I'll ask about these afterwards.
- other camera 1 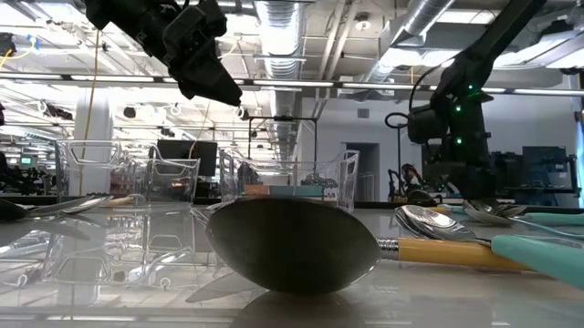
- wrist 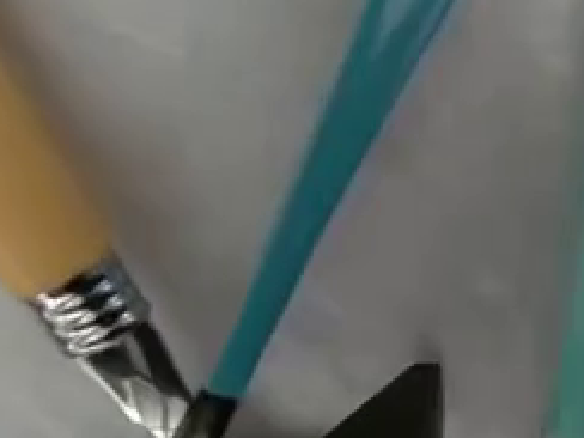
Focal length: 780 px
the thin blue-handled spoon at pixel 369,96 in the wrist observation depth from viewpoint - 8.7 cm
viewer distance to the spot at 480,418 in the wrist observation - 10.1 cm
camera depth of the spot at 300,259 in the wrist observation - 9.3 cm
